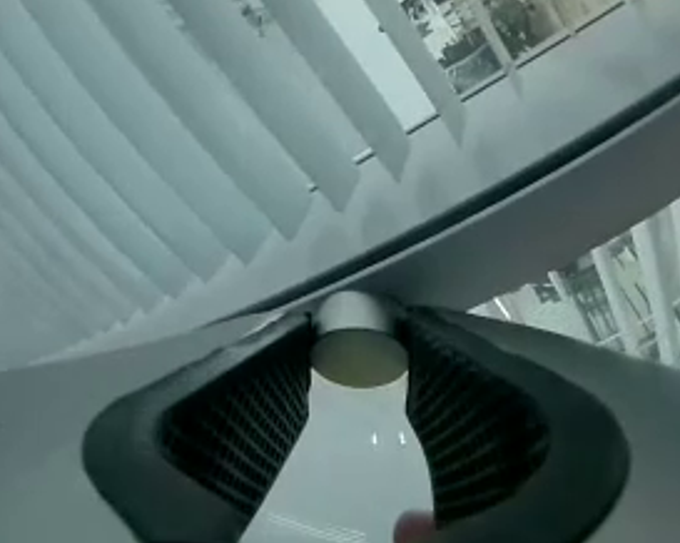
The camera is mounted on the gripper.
Input: How far into the scene is the spot at [290, 399], counting from the camera?
(a) 31 mm (b) 114 mm (c) 60 mm
Output: (b)
Input: How far is the spot at [292, 387] from where the picture was taken?
(a) 57 mm (b) 227 mm (c) 452 mm (d) 114 mm
Output: (d)
Input: What is the depth value of the spot at [394, 280]?
(a) 43 mm (b) 74 mm (c) 125 mm
Output: (c)
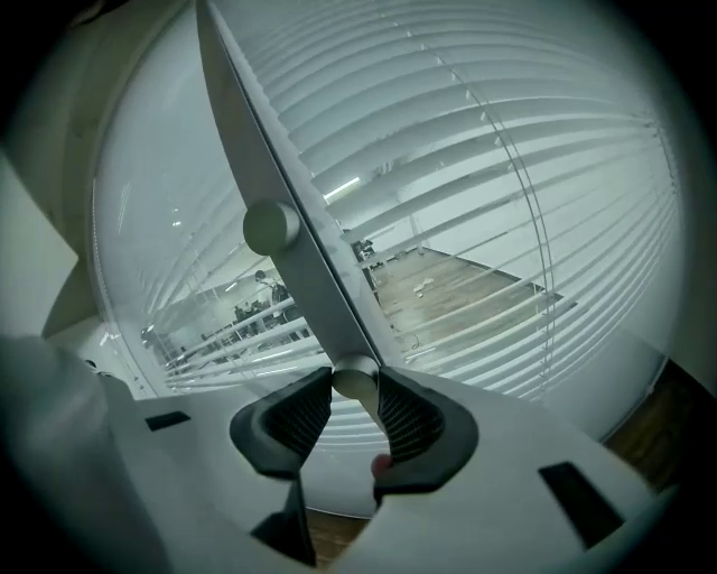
Input: How far into the scene is the spot at [390, 372], counting from the camera?
(a) 39 mm (b) 59 mm (c) 88 mm
Output: (c)
Input: How far is the spot at [279, 247] from where the picture was taken?
(a) 88 mm (b) 135 mm
Output: (a)
Input: What is the depth value of the spot at [259, 239]?
(a) 87 mm (b) 54 mm
Output: (a)
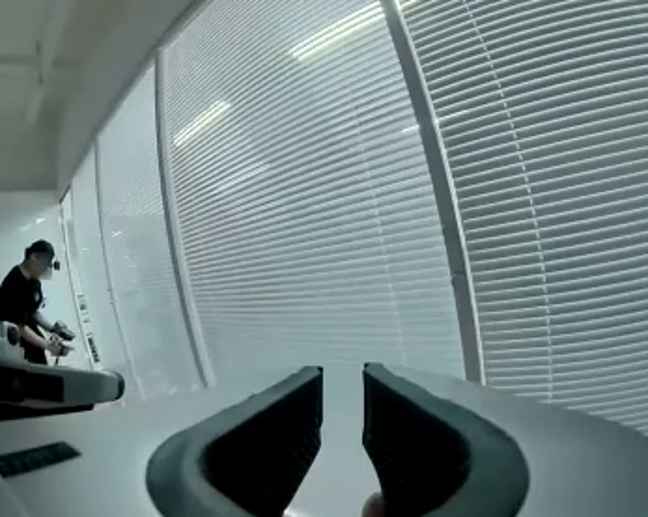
Input: How far into the scene is the spot at [594, 279], counting from the camera?
(a) 331 mm (b) 471 mm
Output: (b)
Input: How far is the spot at [374, 198] from where the picture was taken?
(a) 3045 mm (b) 6234 mm (c) 1487 mm (d) 726 mm
Output: (d)
Input: What is the depth value of the spot at [512, 146]?
(a) 528 mm (b) 118 mm (c) 250 mm
Output: (a)
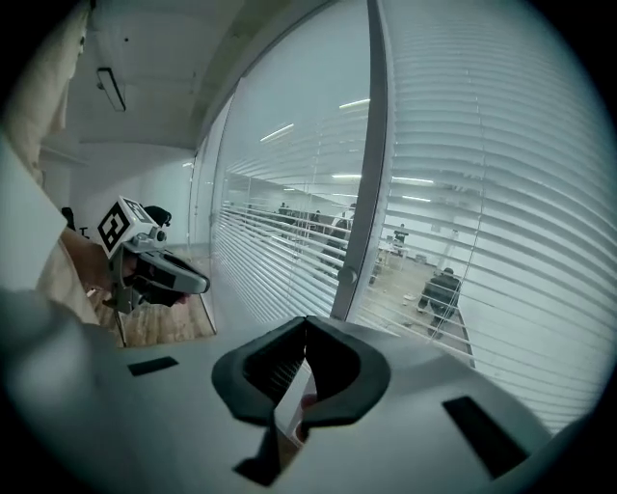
Input: How far into the scene is the spot at [201, 315], counting from the camera?
(a) 1461 mm (b) 3005 mm (c) 12717 mm (d) 6182 mm
Output: (a)
Input: How far is the spot at [366, 319] from where the picture was taken?
(a) 252 mm (b) 115 mm (c) 553 mm
Output: (a)
Input: What is the depth value of the spot at [388, 175]?
(a) 217 mm (b) 118 mm (c) 397 mm
Output: (a)
